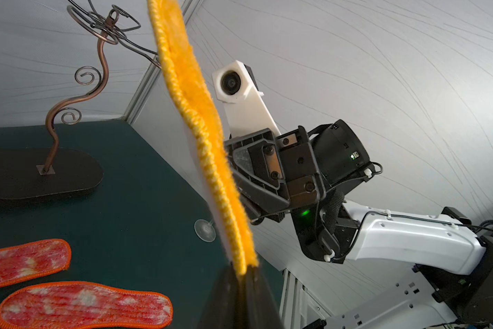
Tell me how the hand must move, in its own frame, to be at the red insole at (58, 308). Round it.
Move the gripper 26 cm to the left, 25 cm down and 13 cm forward.

